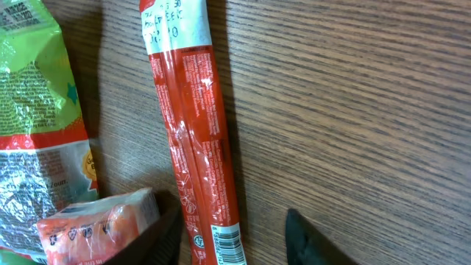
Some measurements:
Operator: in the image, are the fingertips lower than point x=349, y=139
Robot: yes
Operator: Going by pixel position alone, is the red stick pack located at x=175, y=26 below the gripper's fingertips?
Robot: no
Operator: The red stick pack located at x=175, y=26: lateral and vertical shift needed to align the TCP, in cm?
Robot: left by 2.4 and up by 7.0
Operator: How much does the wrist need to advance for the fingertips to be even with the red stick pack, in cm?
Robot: 3.5
